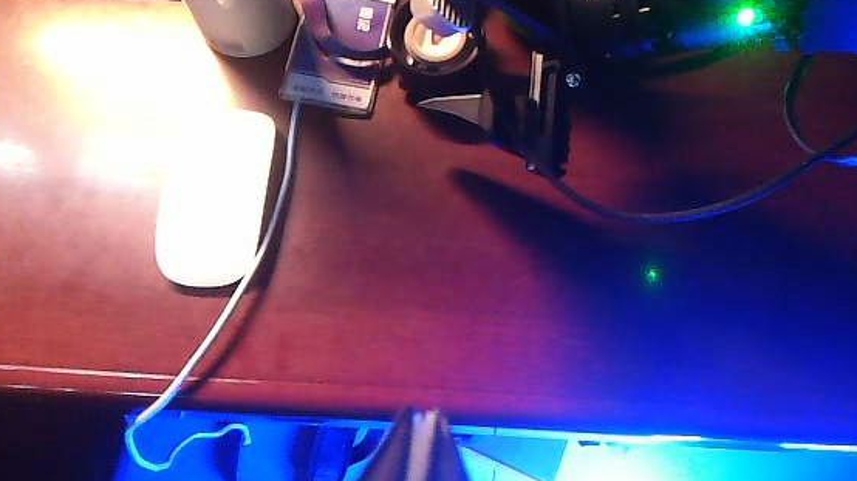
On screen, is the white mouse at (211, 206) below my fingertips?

No

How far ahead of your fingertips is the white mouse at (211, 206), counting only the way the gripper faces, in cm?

27.9 centimeters

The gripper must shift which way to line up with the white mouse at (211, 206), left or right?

Left

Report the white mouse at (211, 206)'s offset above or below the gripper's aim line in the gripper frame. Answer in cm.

Down: 15.7 centimeters

